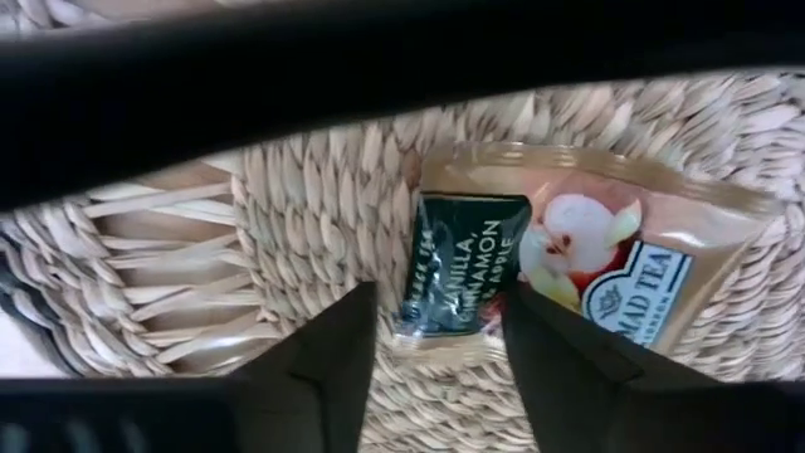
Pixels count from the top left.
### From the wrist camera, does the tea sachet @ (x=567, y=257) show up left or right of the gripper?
Right

